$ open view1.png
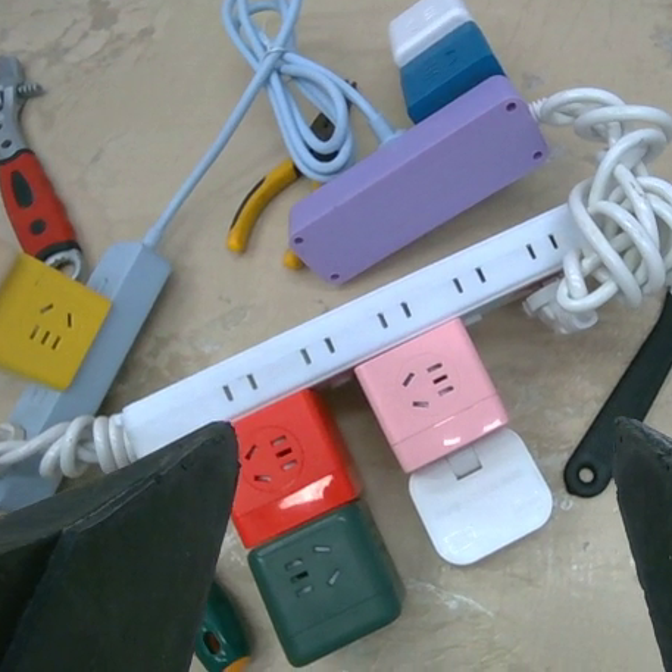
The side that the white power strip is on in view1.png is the right.
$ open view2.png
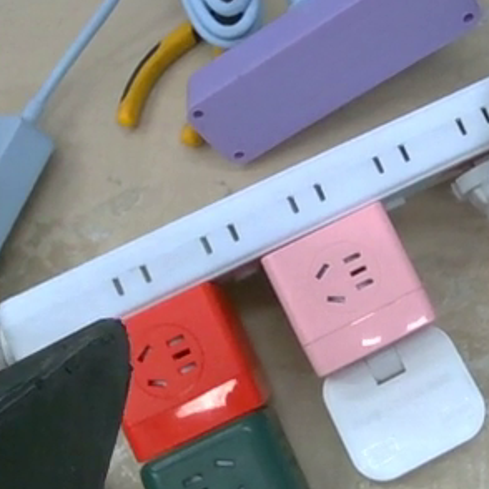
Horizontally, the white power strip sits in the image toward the right.
